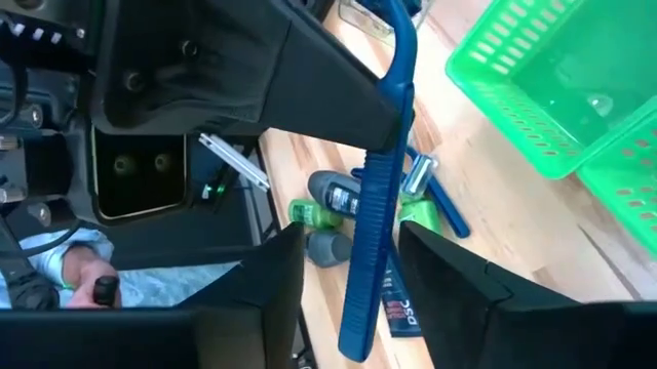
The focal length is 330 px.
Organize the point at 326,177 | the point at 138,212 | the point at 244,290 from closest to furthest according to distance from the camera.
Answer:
the point at 244,290 < the point at 138,212 < the point at 326,177

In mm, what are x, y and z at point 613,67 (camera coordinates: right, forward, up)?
(177, 203, 71)

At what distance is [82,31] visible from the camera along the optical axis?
8.8cm

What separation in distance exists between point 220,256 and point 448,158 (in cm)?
255.9

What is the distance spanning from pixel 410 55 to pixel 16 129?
0.445 ft

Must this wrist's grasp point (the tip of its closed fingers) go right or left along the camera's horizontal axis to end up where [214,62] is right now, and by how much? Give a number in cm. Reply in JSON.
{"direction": "left", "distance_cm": 4.3}

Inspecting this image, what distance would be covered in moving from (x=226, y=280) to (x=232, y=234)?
2772 mm

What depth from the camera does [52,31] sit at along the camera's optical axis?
0.09m

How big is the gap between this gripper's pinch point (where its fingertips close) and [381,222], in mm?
19

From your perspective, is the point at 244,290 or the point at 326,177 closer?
the point at 244,290

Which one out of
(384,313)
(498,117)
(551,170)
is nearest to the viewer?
(551,170)

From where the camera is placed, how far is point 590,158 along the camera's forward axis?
0.16 m

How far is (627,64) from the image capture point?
0.650ft

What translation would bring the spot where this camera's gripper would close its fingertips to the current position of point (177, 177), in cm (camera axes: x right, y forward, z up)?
(-8.0, 4.7, 2.1)

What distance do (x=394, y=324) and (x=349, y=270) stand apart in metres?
0.26

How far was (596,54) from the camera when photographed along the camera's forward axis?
0.21 metres

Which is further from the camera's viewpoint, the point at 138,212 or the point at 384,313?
the point at 384,313

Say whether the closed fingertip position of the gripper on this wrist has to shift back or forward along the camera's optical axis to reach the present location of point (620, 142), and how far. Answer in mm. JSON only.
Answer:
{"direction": "forward", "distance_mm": 48}

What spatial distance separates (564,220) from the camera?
0.726 feet

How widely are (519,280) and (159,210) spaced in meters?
0.14

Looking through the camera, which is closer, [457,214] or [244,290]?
[244,290]

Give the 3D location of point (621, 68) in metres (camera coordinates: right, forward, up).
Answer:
(0.179, 0.200, 0.069)

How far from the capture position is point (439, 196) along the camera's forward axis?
293 mm

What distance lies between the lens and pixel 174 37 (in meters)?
0.09

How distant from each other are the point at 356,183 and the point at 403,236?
264mm

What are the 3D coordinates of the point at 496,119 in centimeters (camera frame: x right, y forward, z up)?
(10.5, 20.5, 3.9)

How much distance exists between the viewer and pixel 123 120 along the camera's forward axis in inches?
3.67
